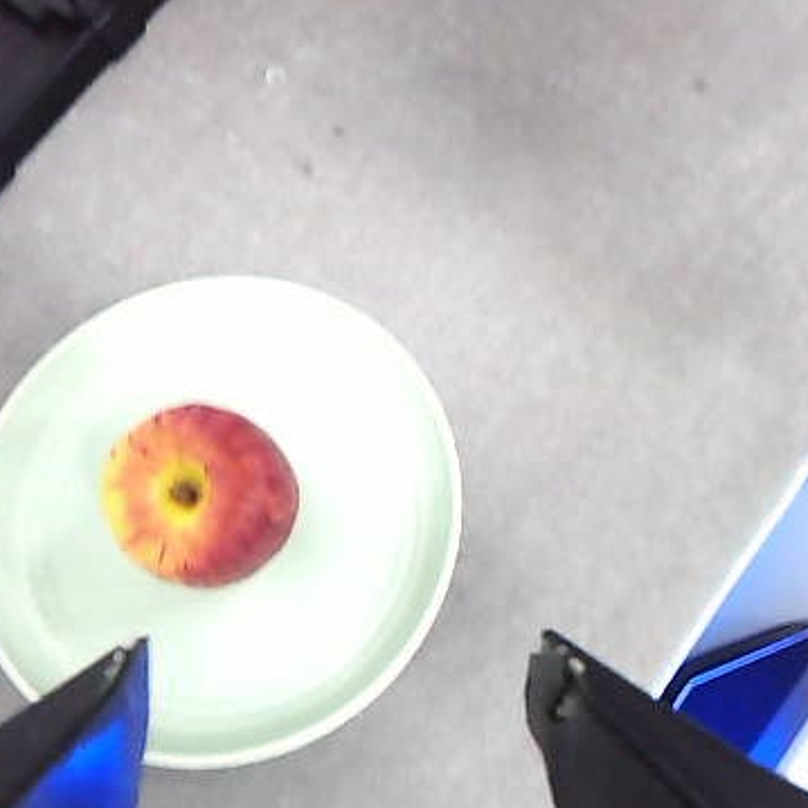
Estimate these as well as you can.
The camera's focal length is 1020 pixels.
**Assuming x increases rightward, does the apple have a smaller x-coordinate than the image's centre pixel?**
Yes

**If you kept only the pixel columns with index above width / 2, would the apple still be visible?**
No

